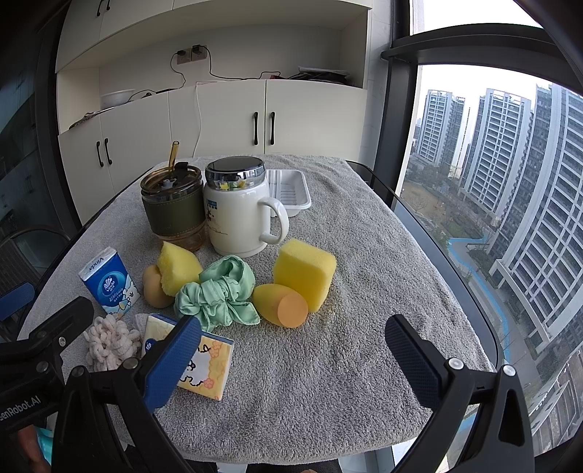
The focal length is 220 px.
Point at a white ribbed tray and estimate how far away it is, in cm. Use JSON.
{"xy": [288, 186], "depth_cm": 49.5}
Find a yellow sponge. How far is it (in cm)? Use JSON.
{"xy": [304, 268], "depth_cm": 20.6}
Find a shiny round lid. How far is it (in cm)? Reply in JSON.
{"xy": [233, 173], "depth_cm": 23.0}
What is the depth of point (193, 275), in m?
0.212
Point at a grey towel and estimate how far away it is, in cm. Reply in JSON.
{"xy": [323, 390], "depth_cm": 16.8}
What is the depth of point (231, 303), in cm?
20.7
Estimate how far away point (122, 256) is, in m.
0.285
